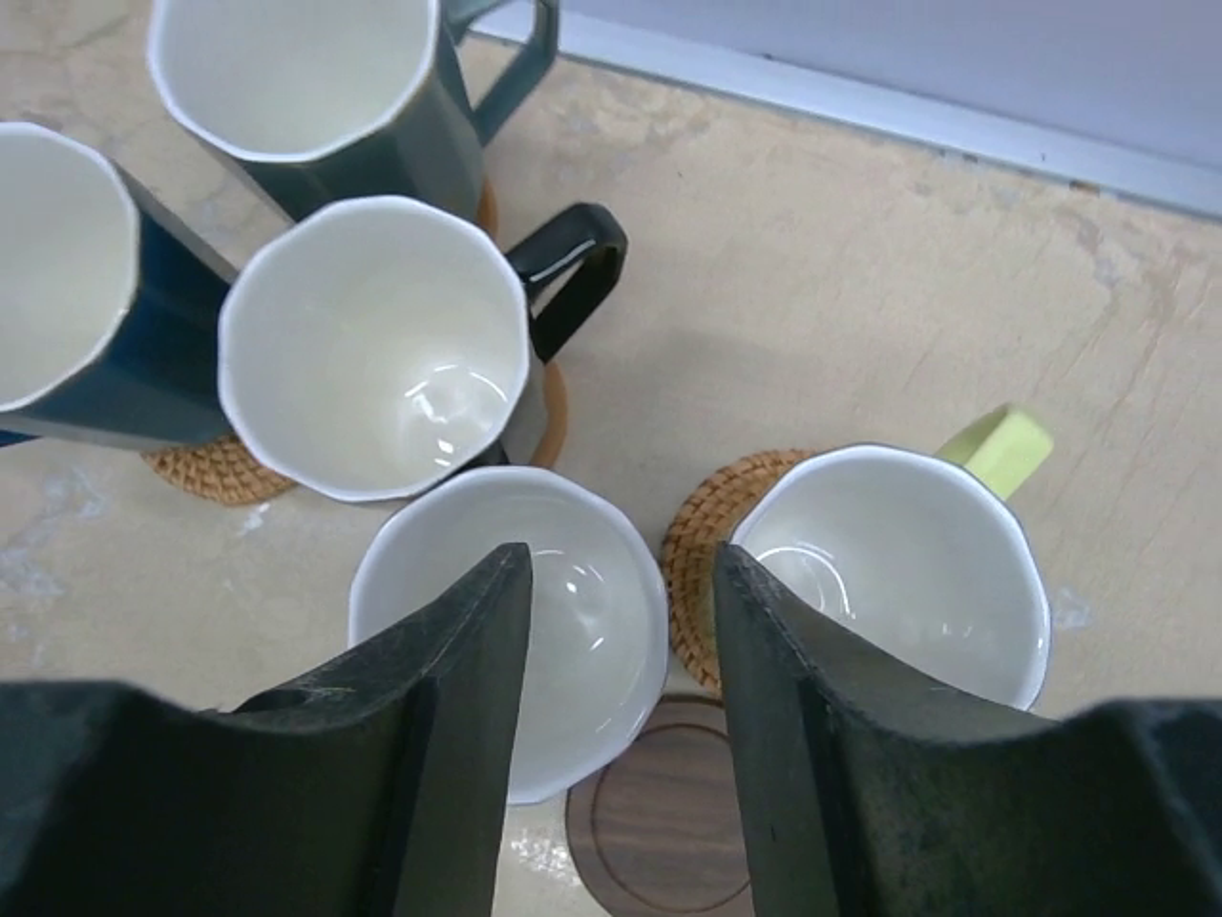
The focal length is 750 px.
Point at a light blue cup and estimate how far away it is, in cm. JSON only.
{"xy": [333, 100], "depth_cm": 21.8}
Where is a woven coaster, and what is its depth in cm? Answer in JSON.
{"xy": [711, 514], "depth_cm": 30.4}
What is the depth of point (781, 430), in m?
0.31
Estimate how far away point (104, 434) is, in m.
0.24
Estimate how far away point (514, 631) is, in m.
0.13
